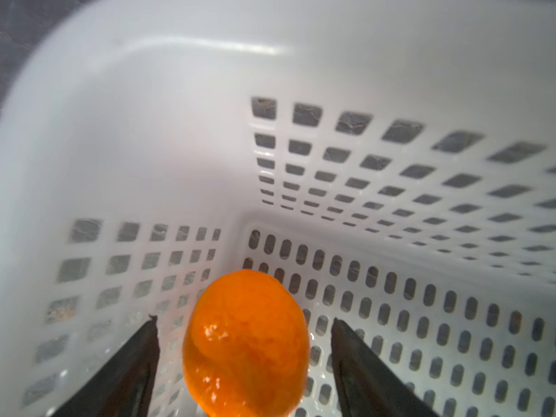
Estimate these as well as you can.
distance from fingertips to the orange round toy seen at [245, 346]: 0.5 centimetres
